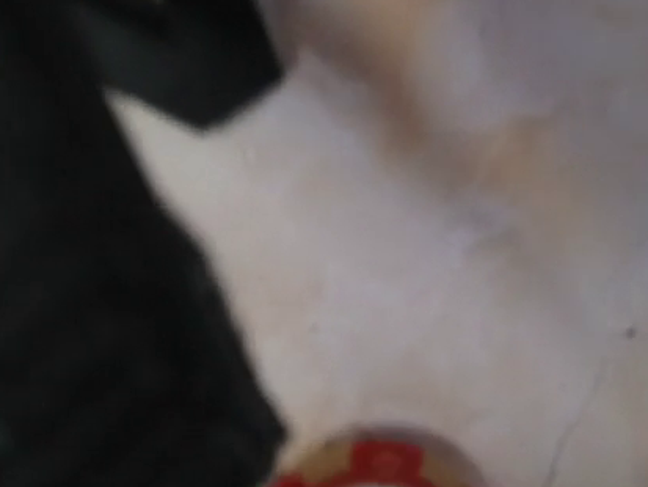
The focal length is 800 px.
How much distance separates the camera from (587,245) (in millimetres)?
121

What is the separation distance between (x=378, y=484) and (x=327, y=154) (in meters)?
0.052

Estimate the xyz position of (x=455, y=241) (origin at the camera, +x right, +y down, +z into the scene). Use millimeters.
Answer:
(20, 0, 122)

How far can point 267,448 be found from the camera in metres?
0.045

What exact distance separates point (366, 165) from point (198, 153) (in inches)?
1.02

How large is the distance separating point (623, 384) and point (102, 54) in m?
0.094

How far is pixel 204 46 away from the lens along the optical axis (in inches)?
4.39

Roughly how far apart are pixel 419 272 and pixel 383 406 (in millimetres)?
22

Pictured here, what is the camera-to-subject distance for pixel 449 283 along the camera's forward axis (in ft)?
0.401

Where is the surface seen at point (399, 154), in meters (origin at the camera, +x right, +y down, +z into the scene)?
(0.011, -0.014, 0.121)

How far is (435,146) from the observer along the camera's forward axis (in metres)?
0.121

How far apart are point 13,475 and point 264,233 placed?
0.272ft

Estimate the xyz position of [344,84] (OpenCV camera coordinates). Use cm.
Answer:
(0.3, -2.4, 12.1)

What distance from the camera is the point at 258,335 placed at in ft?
0.407

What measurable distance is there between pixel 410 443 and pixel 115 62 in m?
0.073

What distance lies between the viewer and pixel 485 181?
12.1 centimetres

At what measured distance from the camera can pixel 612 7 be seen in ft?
0.386

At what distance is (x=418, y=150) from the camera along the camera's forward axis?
4.76 inches
